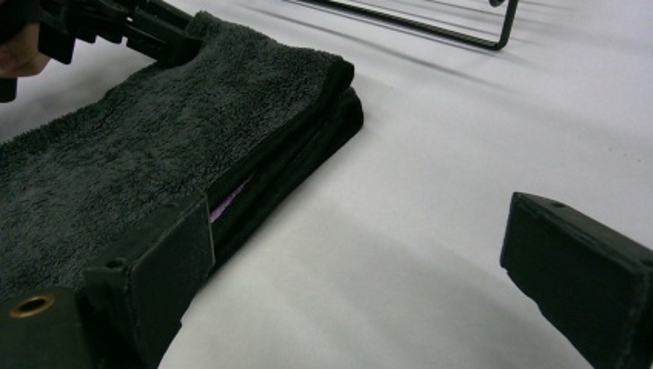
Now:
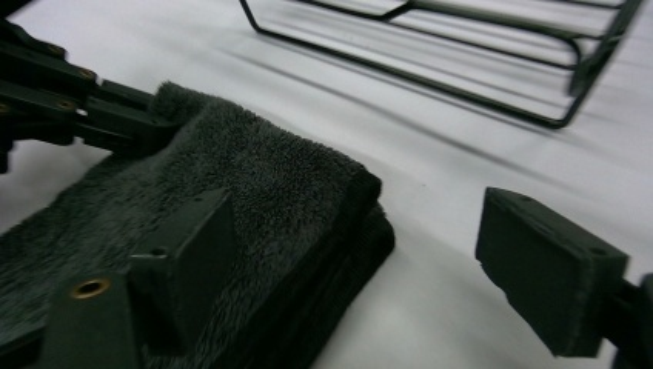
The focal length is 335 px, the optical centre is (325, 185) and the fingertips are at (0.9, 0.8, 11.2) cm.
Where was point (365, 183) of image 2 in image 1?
[341, 65]
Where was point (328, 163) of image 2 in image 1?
[317, 57]
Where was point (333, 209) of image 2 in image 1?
[317, 90]
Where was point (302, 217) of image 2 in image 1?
[294, 95]
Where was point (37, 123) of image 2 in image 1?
[97, 16]
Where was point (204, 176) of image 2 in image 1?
[222, 73]
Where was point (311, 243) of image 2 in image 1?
[299, 110]
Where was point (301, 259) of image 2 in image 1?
[290, 119]
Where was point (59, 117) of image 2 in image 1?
[111, 14]
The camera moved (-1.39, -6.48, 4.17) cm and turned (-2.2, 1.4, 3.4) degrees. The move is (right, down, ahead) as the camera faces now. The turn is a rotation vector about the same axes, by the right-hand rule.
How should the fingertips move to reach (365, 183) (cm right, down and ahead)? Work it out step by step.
In image 1: (341, 65)
Lens distortion: small
With the camera's turn undone = (341, 65) rotated by (2.2, -1.4, -3.4) degrees = (325, 50)
Shift in y = 50 − 183 = -133 px
Pixels from centre = 50 − 185 = -135 px
Depth = (focal length × move down − pixels from centre × move ahead) / shift = (335 × (-6.48) − (-135) × 4.17) / (-133) = (-2170.8 − (-562.95)) / (-133) = -1607.85 / (-133) = 12.1 cm
Right of the camera = (x − centre x) × depth / focal length = (365 − 325) × 12.1 / 335 = 1.4 cm
Down from the camera = (y − centre y) × depth / focal length = (183 − 185) × 12.1 / 335 = -0.1 cm
Offset = (right, down, depth) − fingertips = (1.4, -0.1, 12.1) − (0.9, 0.8, 11.2) = (0.5, -0.9, 0.9) cm
If I closed now, would that point be between the fingertips? maybe
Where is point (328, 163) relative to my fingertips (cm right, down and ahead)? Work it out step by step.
In image 1: (317, 57)
Lens distortion: small
With the camera's turn undone = (317, 57) rotated by (2.2, -1.4, -3.4) degrees = (301, 43)
Shift in y = 43 − 163 = -120 px
Pixels from centre = 43 − 185 = -142 px
Depth = (focal length × move down − pixels from centre × move ahead) / shift = (335 × (-6.48) − (-142) × 4.17) / (-120) = (-2170.8 − (-592.14)) / (-120) = -1578.66 / (-120) = 13.2 cm
Right of the camera = (x − centre x) × depth / focal length = (328 − 325) × 13.2 / 335 = 0.1 cm
Down from the camera = (y − centre y) × depth / focal length = (163 − 185) × 13.2 / 335 = -0.9 cm
Offset = (right, down, depth) − fingertips = (0.1, -0.9, 13.2) − (0.9, 0.8, 11.2) = (-0.8, -1.7, 2.0) cm
If I closed now, would that point be between the fingertips? no
